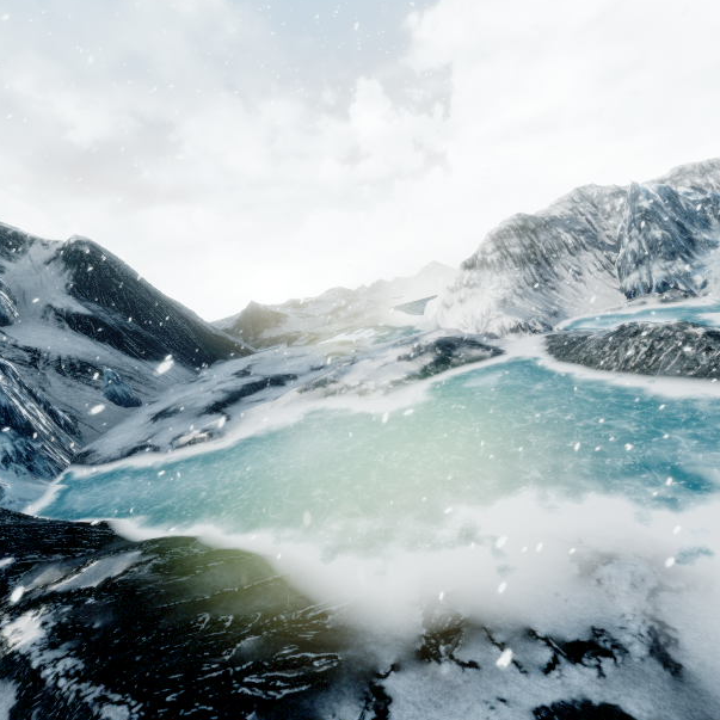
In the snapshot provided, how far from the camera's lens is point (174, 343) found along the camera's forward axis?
24941 millimetres

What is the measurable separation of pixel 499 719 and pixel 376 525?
3576 mm

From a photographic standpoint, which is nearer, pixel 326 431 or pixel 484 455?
pixel 484 455

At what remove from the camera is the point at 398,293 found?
5652cm

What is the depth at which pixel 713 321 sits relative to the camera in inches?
482

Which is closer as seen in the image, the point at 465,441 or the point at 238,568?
the point at 238,568

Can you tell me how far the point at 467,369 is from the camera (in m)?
13.3

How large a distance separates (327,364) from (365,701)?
609 inches

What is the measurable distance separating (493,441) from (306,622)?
5.53 metres

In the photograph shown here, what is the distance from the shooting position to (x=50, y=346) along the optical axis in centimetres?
1877

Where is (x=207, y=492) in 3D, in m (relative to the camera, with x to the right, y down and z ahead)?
(-3.75, 3.26, 9.29)

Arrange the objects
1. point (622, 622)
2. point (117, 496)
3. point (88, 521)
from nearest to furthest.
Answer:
point (622, 622), point (88, 521), point (117, 496)

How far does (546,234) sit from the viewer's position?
20751mm

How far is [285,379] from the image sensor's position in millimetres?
17181

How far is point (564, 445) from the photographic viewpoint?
760 centimetres

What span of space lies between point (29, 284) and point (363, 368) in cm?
2179

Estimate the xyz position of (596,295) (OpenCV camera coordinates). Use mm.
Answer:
(11232, -3032, 18295)

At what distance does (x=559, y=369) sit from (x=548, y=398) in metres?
1.85

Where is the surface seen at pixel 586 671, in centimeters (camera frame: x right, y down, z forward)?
(197, 272, 330)

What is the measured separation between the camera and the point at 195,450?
38.5 feet

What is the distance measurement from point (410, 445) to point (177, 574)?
5484mm

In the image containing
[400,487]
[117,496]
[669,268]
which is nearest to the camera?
[400,487]
